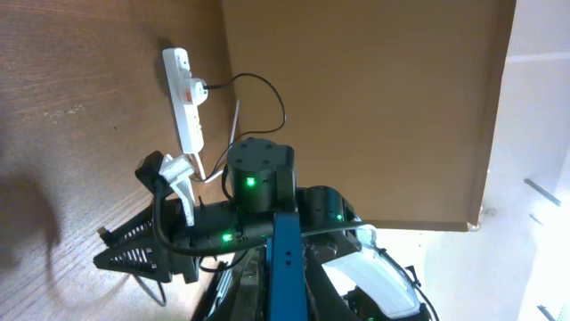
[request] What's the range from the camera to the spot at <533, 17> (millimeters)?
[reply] 1626 millimeters
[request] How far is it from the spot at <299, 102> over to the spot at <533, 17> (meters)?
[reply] 1.655 meters
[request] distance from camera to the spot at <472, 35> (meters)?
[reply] 0.778 meters
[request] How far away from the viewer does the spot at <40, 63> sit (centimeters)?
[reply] 30.3 centimeters
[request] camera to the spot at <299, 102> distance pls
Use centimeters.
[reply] 93.1 centimeters
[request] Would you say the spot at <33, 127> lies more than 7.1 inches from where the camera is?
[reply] yes
